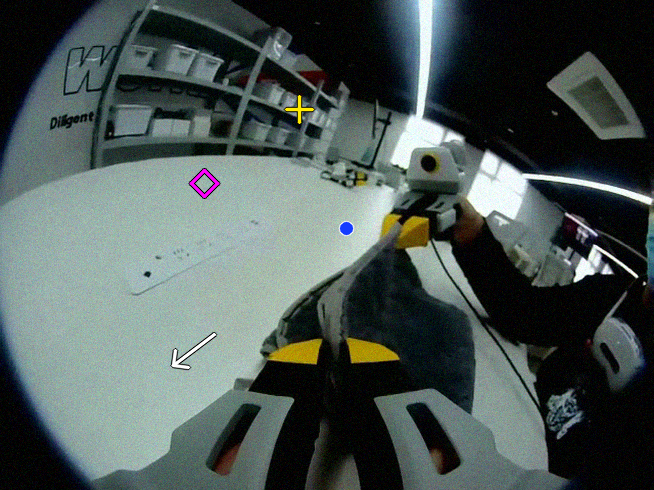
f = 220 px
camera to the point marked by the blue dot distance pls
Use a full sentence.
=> The z-distance from the camera to the point marked by the blue dot is 20.9 in.
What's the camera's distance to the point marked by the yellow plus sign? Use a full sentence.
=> The point marked by the yellow plus sign is at a depth of 114.0 in.
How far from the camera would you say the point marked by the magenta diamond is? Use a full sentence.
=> The point marked by the magenta diamond is at a depth of 19.2 in.
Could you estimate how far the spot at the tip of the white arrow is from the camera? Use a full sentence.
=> The spot at the tip of the white arrow is at a depth of 4.7 in.
